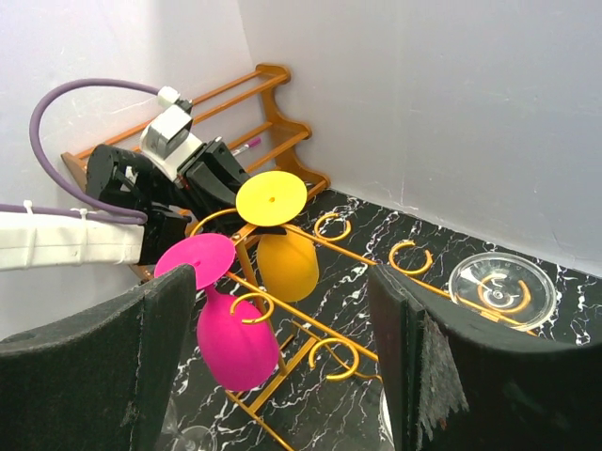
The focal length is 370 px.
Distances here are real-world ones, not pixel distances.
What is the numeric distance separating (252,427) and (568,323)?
1.734 feet

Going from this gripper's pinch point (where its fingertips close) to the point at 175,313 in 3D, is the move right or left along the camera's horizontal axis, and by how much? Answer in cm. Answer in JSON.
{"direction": "left", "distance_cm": 3.5}

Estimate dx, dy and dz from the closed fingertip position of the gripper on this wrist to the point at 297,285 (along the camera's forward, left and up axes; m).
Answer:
(0.318, -0.003, -0.054)

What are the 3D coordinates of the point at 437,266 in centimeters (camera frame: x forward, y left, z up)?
(72.2, -26.6, -7.3)

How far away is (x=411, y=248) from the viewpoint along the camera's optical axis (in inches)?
30.25

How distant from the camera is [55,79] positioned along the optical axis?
606 mm

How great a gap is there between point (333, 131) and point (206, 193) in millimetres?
537

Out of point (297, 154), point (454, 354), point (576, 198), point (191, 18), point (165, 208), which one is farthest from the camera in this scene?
point (297, 154)

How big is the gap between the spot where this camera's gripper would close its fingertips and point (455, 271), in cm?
19.0

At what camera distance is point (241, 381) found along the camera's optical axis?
1.302 ft

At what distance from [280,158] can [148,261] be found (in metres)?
0.61

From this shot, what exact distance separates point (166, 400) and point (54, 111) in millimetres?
676

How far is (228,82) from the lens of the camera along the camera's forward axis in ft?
2.81

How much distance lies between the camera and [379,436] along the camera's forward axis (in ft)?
1.69

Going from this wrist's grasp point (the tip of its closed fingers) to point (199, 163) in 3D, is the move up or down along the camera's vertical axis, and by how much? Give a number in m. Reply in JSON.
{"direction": "up", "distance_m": 0.087}

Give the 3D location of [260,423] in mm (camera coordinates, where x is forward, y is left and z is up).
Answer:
(552, 62, -292)

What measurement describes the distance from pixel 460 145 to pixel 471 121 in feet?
0.17

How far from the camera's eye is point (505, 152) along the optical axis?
2.137 ft

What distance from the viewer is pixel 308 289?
1.583ft

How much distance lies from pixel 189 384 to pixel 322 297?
27.8cm

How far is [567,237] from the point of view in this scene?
0.66 meters

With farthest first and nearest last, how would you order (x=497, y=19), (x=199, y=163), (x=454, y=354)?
(x=497, y=19), (x=199, y=163), (x=454, y=354)

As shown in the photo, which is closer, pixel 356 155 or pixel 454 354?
pixel 454 354

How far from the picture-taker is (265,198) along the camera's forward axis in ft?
1.30

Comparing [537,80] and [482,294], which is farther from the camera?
[537,80]

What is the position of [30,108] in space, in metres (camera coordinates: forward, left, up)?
(0.593, 0.440, 0.196)

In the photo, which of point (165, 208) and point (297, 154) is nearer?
point (165, 208)
